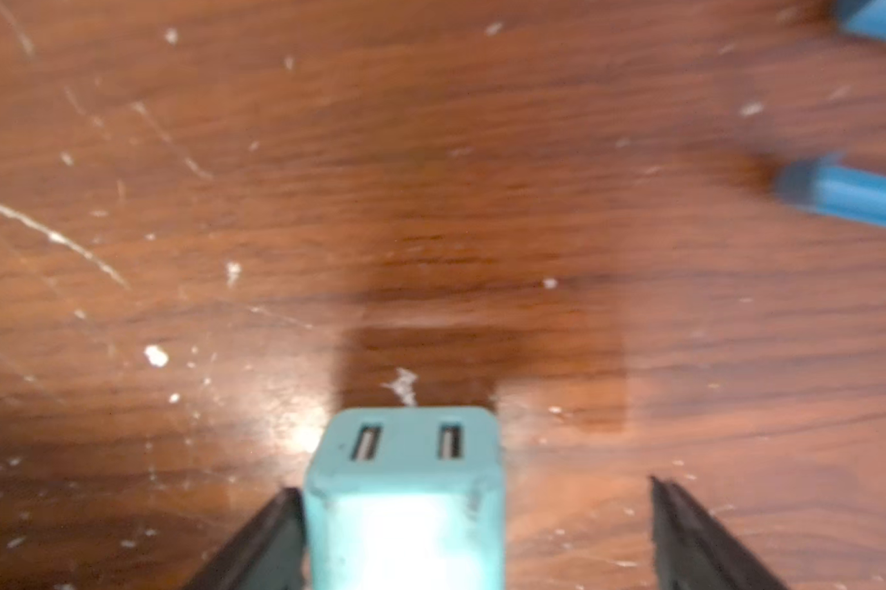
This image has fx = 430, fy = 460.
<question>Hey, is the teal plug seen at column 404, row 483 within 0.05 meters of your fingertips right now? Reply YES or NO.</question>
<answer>YES</answer>
